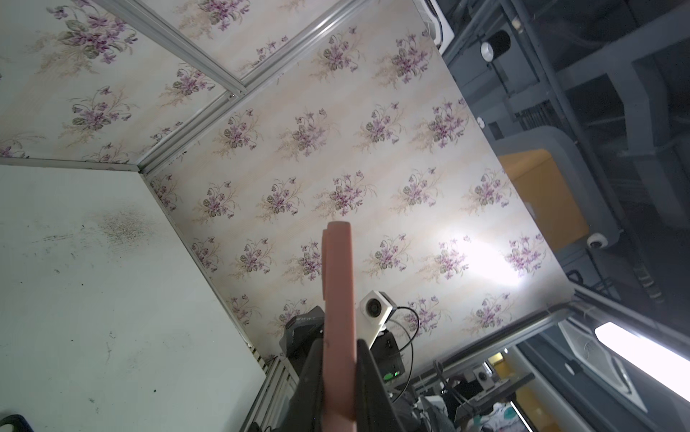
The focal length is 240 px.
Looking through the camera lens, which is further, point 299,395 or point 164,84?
point 164,84

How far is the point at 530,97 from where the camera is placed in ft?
7.328

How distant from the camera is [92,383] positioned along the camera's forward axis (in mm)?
407

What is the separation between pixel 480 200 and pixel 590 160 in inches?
78.74

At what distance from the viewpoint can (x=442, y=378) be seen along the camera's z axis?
28.33 inches

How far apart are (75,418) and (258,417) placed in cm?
39.7

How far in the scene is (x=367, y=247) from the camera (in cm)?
79.4

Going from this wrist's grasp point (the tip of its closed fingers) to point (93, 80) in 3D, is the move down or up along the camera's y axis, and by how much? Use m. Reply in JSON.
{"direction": "up", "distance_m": 0.297}

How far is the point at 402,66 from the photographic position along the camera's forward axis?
716 mm

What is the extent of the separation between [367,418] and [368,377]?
0.012m

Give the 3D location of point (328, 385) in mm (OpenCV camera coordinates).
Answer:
(-4, 49, 74)

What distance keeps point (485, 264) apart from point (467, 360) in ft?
0.947

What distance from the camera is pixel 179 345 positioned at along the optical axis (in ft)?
1.872

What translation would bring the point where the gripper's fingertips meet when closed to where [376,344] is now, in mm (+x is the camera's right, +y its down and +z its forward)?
(58, 139, 282)

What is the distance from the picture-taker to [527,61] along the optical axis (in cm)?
212.5

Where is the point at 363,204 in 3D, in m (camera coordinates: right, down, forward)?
(0.076, -0.025, 0.778)

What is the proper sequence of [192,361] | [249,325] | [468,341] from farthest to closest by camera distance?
1. [249,325]
2. [468,341]
3. [192,361]

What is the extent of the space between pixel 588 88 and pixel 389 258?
2.400 m

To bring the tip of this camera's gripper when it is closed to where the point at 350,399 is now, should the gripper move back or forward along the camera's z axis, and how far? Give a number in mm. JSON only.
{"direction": "back", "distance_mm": 20}

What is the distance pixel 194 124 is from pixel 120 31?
321 mm

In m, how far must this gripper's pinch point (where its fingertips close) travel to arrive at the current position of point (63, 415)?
0.545

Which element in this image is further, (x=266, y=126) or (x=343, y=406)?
(x=266, y=126)

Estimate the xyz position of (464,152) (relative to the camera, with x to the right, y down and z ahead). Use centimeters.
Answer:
(37.8, -17.2, 73.4)

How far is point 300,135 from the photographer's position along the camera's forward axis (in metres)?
0.763

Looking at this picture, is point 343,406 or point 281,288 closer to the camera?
point 343,406

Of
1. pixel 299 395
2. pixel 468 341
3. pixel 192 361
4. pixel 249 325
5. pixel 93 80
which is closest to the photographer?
pixel 299 395

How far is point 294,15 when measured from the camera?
2.055 ft
